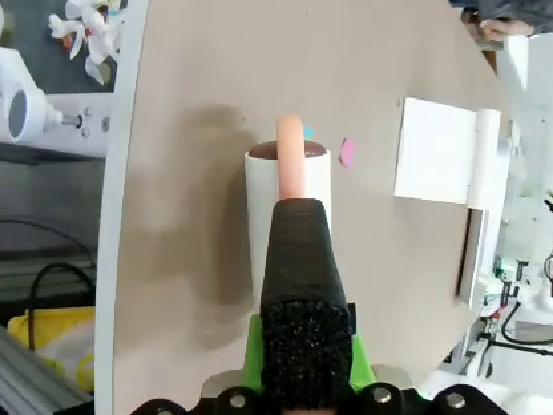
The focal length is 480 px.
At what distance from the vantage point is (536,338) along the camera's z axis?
243.0 cm

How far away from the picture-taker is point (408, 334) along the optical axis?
635 mm

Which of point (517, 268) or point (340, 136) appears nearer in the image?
point (340, 136)

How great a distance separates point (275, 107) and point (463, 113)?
281 millimetres

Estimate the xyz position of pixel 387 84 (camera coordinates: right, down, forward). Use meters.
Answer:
(0.105, -0.115, 0.436)

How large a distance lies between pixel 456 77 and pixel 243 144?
0.495 m

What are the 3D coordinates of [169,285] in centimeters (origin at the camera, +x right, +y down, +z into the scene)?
(-5.4, 4.0, 23.9)

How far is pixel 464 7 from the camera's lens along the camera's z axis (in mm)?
770

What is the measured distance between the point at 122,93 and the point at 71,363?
0.811m

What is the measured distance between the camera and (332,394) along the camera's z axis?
101 millimetres

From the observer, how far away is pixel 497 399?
1.018m

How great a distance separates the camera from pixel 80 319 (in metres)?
0.932

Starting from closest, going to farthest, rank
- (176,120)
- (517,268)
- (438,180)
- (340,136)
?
(176,120) → (340,136) → (438,180) → (517,268)

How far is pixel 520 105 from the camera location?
351.2 cm

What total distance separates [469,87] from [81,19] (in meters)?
0.639

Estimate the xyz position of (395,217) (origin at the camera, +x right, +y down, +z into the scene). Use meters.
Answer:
(0.126, 0.011, 0.502)

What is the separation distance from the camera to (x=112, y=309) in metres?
0.213

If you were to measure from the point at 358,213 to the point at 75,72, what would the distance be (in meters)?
0.550

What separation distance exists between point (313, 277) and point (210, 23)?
16.7cm

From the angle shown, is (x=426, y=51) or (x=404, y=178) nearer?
(x=404, y=178)

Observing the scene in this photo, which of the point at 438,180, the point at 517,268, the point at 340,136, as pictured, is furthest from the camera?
the point at 517,268

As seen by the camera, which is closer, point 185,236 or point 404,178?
point 185,236

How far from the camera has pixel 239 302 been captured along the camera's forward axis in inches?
11.56
